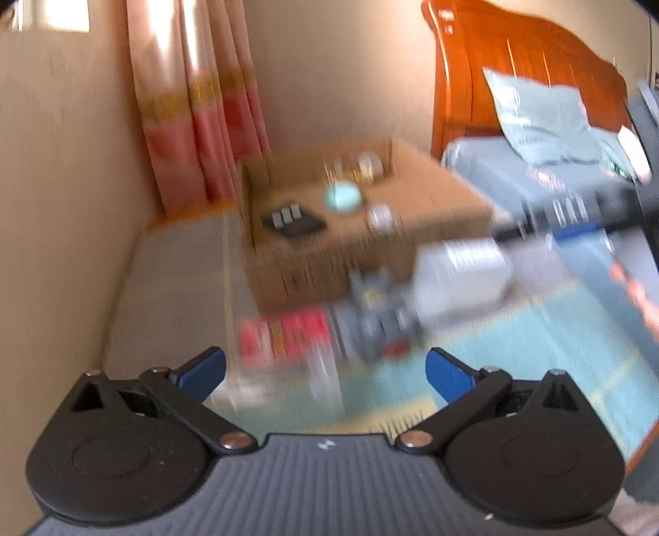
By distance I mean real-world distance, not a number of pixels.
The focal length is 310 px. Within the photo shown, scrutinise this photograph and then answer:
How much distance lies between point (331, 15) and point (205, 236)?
955mm

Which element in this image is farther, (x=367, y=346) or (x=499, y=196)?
(x=499, y=196)

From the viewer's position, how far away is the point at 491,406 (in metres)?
0.074

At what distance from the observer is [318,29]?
0.807 metres

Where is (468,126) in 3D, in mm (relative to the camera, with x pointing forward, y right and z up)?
(972, 544, 573)

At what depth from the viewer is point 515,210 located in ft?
2.442

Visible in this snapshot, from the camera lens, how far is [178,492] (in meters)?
0.042

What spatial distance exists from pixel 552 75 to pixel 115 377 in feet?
5.742

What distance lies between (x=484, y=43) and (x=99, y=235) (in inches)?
52.22

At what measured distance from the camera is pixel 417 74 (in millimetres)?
977

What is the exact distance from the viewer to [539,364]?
0.732 ft

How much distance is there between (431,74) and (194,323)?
123.9 cm

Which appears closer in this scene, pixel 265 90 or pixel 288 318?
pixel 288 318

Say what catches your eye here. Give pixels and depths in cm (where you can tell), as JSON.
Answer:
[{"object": "rounded mint case", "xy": [342, 197], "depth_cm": 38.4}, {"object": "pink curtain", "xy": [192, 123], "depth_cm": 46.4}, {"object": "red card", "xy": [284, 333], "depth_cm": 26.3}, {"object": "white plastic jug", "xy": [461, 276], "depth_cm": 23.5}, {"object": "flat black timer", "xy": [295, 223], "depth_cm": 35.4}, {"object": "corrugated cardboard box", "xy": [362, 231]}]

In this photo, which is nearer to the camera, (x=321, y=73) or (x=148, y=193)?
(x=148, y=193)

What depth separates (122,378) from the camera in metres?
0.235

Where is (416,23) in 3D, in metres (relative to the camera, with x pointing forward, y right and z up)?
(0.824, 0.345, 0.959)

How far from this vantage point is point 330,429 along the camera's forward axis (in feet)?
0.677
